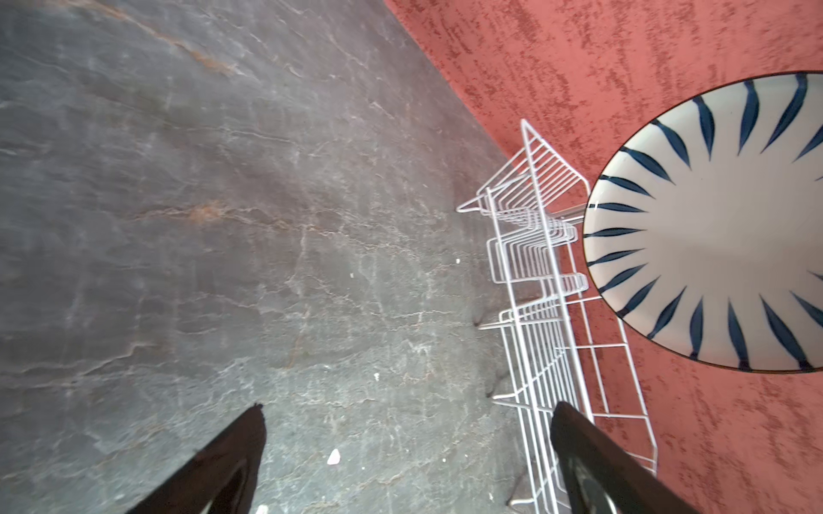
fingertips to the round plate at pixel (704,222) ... 25.2 centimeters to the right / 0.2 centimeters up / 16.4 centimeters forward
